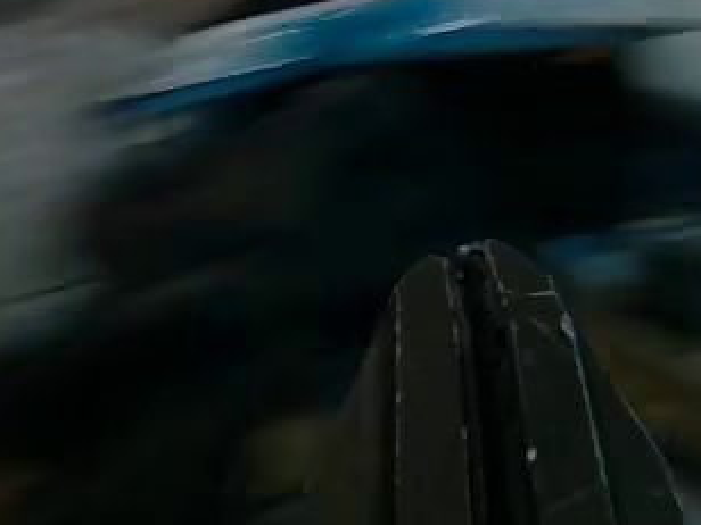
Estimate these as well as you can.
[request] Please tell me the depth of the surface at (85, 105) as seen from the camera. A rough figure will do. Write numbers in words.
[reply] Twenty-seven centimetres
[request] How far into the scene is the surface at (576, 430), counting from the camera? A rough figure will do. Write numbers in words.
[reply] Seven centimetres
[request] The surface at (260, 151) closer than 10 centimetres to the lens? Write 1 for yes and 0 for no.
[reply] 0
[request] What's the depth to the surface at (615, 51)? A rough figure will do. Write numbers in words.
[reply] Twenty-seven centimetres
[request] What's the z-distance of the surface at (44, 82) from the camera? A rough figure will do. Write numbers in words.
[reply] Twenty-seven centimetres
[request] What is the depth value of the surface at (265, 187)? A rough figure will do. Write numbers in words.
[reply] Twenty-three centimetres
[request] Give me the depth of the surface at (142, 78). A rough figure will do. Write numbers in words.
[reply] Twenty-seven centimetres
